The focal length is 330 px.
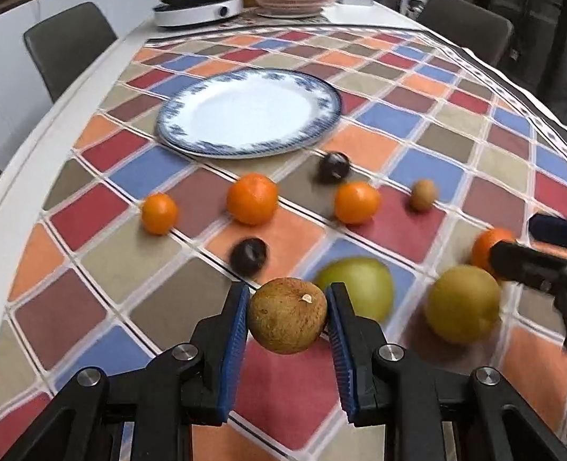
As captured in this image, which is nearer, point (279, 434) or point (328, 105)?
point (279, 434)

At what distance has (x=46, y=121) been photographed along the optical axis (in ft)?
1.310

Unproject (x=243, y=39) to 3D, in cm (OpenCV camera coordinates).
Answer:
(-8.5, -39.4, 58.9)

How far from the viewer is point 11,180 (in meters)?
0.303

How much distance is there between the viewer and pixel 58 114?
415 millimetres

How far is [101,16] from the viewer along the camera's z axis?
760mm

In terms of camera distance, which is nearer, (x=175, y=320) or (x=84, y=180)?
(x=175, y=320)

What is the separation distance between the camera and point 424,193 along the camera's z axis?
0.246 metres

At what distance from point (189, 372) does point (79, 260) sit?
21.1cm

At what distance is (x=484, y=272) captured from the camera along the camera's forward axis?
0.165m

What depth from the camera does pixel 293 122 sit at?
34.7 cm

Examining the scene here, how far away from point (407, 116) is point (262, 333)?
35.2 centimetres

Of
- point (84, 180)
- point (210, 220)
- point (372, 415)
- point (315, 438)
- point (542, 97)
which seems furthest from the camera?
point (542, 97)

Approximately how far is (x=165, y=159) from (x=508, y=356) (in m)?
0.344

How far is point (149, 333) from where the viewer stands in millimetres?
191

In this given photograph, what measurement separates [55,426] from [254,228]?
0.206 m

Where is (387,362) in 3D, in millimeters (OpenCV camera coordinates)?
(26, 34, 76)

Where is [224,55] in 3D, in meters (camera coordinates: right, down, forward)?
(-0.107, -0.311, 0.518)

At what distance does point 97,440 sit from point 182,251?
7.49 inches

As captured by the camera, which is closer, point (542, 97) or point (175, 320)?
point (175, 320)

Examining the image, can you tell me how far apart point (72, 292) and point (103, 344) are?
0.055 metres

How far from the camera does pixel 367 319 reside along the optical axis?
97 mm

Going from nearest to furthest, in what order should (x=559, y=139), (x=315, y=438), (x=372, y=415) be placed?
(x=372, y=415), (x=315, y=438), (x=559, y=139)
